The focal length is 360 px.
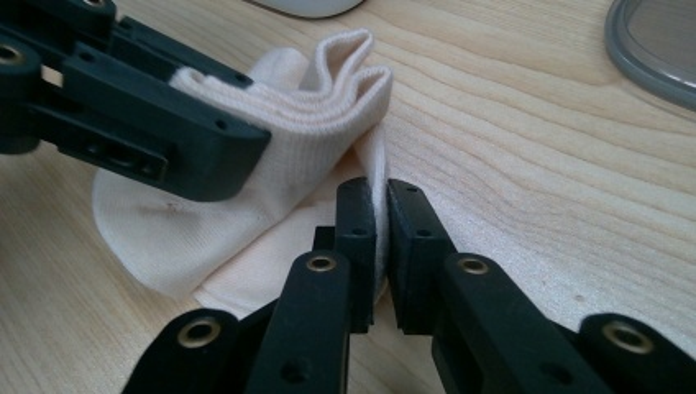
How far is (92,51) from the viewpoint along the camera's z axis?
0.07 meters

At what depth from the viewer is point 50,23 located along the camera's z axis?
89 mm

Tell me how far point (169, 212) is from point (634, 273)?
0.425ft

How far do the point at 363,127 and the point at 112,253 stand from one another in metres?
0.10

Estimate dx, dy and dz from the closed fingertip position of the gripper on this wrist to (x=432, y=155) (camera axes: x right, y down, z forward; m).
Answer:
(0.021, -0.021, 0.014)

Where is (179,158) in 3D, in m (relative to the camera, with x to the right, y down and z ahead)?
(-0.037, -0.009, 0.079)

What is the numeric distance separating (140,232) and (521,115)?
130mm

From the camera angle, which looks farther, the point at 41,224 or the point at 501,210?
the point at 41,224

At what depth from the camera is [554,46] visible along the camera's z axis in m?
0.14

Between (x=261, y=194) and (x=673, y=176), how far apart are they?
0.406 ft

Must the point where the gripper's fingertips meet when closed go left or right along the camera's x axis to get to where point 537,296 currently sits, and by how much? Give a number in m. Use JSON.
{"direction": "right", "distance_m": 0.044}

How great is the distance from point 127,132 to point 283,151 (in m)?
0.03

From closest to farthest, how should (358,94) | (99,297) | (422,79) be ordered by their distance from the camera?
(358,94) → (99,297) → (422,79)

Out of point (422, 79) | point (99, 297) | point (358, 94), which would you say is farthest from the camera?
point (422, 79)

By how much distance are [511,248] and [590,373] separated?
64mm

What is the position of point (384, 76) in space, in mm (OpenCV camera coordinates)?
(10, -31, 92)

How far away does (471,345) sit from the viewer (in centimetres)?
5.6

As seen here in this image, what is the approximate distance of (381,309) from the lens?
3.60 inches

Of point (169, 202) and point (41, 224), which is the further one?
point (41, 224)

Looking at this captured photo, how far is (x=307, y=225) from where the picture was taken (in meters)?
0.10

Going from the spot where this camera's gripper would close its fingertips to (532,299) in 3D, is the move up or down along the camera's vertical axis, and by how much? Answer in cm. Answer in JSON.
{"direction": "down", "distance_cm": 2.2}

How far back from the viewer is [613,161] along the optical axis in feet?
0.38

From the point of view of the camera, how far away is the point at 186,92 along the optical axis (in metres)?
0.08

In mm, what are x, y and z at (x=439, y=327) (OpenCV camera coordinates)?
(19, 27, 72)

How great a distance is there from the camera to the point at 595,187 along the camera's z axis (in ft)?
0.36

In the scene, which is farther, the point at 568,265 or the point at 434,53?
the point at 434,53

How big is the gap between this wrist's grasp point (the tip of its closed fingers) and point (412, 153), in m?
0.03
